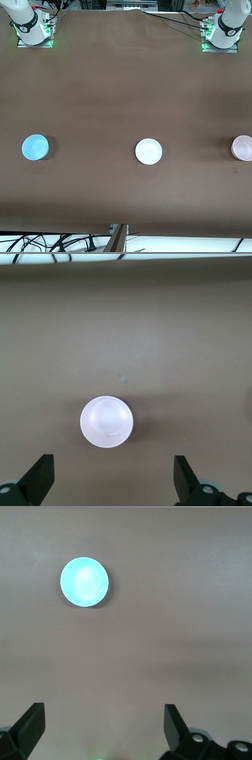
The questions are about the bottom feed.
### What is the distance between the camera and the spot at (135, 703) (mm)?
619

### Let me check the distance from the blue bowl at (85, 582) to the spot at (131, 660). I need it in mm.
253

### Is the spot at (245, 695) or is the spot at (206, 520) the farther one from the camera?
spot at (245, 695)

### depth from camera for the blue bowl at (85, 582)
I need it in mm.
540

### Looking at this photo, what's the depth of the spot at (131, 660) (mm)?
591

